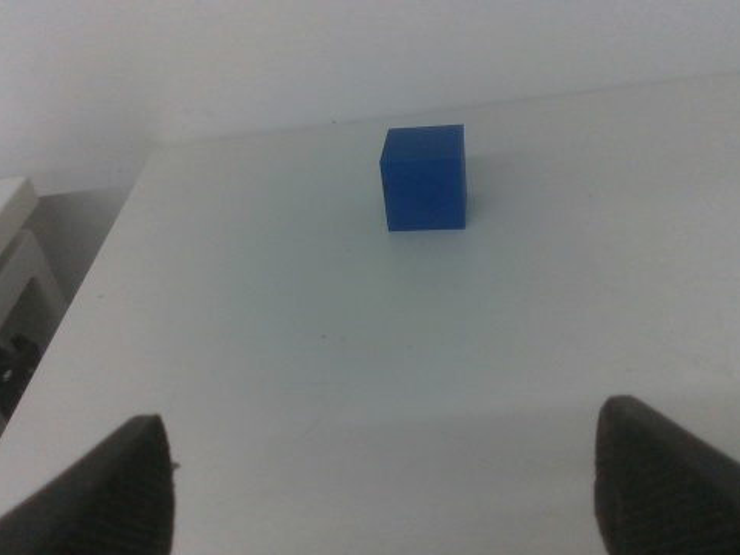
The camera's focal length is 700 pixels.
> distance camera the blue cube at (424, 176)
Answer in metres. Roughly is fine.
0.41 m or so.
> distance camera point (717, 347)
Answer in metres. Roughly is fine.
0.32 m or so.
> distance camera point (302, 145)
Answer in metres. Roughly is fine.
0.58 m or so.
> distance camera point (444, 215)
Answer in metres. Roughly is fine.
0.43 m or so.
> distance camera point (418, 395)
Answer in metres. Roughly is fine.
0.32 m or so.
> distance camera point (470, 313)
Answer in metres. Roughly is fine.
0.37 m or so.
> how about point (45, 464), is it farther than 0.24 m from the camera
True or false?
true
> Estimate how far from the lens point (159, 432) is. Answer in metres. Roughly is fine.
Estimated at 0.11 m.
